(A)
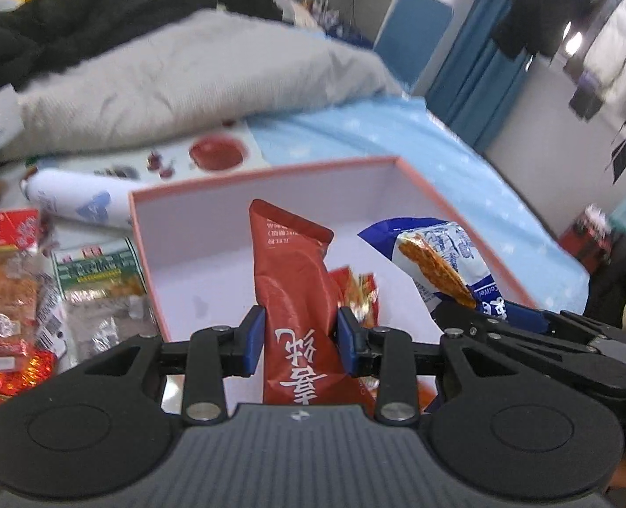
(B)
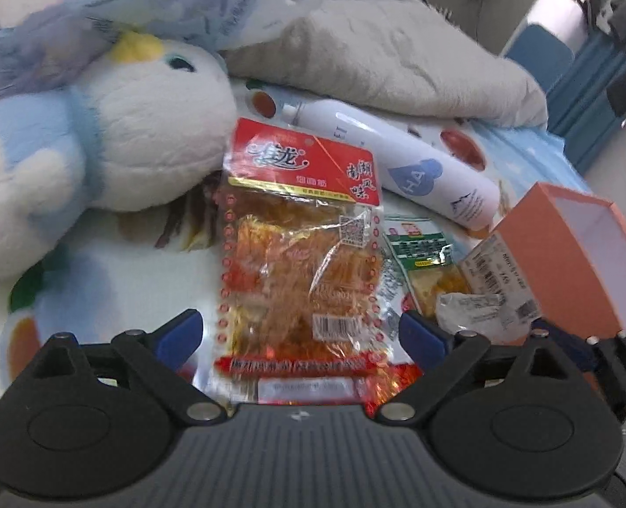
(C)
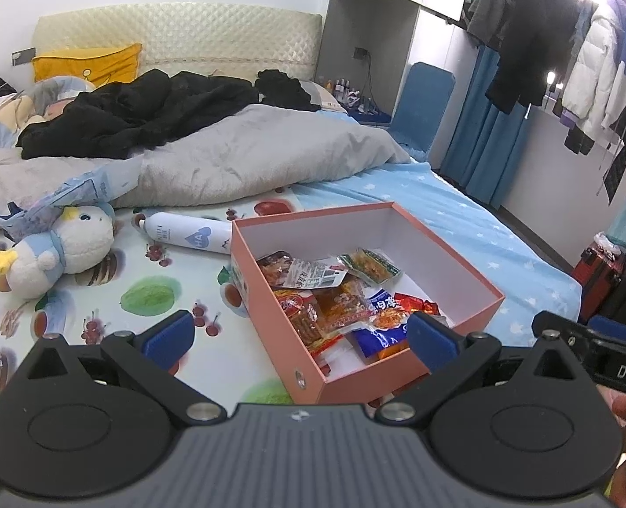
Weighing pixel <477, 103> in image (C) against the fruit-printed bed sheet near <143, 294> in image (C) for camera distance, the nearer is the fruit-printed bed sheet near <143, 294> in image (C).
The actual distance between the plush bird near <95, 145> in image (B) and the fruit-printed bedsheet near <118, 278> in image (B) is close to 8.4 cm.
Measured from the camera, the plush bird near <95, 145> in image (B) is 13.7 cm away.
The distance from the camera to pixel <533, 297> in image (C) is 65.2 cm.
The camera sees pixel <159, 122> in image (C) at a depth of 77.7 cm.
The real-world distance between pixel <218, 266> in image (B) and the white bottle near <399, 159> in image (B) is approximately 18.0 cm.
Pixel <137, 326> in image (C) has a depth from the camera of 44.2 cm.
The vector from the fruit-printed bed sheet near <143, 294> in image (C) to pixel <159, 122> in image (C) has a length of 53.3 cm.
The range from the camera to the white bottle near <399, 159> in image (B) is 27.8 cm.
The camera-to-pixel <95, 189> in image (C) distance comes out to 48.1 cm.
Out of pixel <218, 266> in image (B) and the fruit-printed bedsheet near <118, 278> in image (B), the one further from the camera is pixel <218, 266> in image (B).
